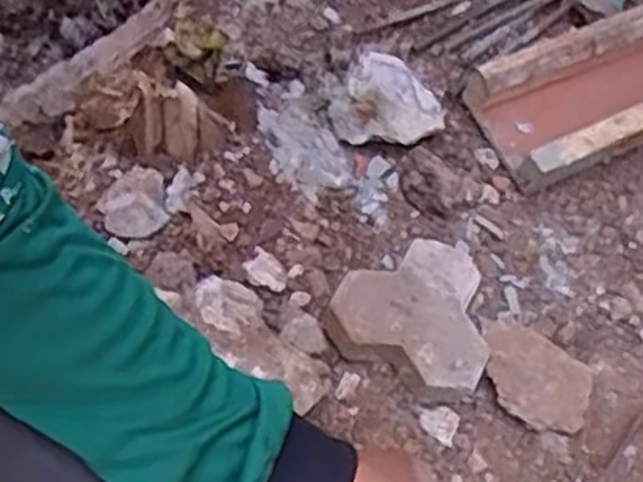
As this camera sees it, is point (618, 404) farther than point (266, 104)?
No

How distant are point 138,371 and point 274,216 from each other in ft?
2.41

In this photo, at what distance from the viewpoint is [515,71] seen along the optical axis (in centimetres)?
123.4

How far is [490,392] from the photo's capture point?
1.08 m

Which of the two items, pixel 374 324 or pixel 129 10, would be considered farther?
pixel 129 10

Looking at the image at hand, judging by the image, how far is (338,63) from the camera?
1340mm

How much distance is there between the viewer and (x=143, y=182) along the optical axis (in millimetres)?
1162

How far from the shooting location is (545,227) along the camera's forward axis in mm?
1231

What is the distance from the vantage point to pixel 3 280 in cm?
41.8

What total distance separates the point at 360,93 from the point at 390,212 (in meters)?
0.18

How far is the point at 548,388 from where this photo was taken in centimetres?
106.8

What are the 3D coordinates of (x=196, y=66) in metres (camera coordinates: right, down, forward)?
(-0.158, -0.221, 1.121)

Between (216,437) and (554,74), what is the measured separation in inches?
37.54

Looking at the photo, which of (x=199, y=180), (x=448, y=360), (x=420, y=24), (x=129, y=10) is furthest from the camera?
(x=129, y=10)

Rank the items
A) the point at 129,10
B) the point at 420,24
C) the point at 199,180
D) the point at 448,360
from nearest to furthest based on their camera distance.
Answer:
the point at 448,360, the point at 199,180, the point at 420,24, the point at 129,10

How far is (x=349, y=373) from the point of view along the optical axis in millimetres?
1092

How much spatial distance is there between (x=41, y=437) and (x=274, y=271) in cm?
67.2

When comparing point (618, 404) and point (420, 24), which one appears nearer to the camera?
point (618, 404)

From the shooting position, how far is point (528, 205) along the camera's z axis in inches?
48.82

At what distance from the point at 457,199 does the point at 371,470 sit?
0.76 m

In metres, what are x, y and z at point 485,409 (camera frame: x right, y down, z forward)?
(0.201, 0.206, 1.082)

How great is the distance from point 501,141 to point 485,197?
9.0 centimetres

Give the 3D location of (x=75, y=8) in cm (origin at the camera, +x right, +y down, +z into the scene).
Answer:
(-49.7, -47.0, 179.3)
